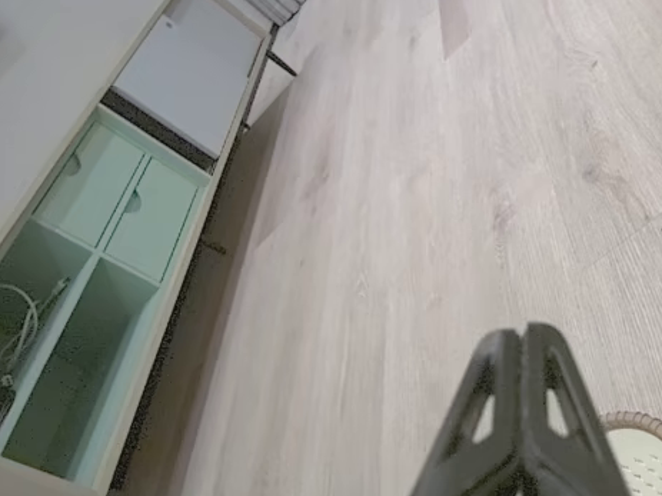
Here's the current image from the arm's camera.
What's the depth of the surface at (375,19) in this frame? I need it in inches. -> 98.6 in
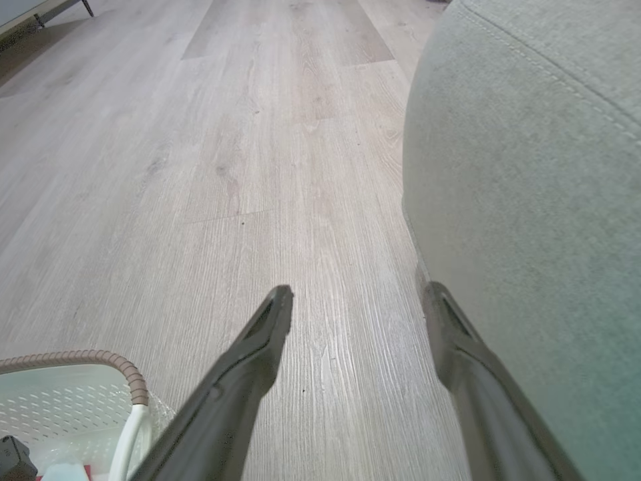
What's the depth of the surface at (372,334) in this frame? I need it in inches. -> 17.6 in
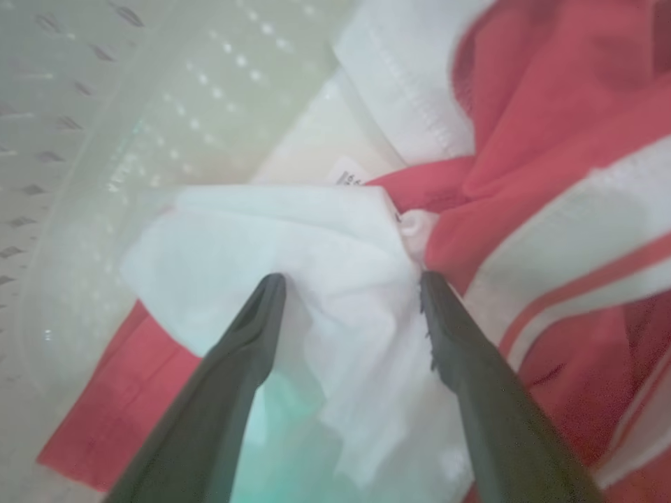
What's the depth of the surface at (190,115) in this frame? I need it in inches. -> 4.6 in
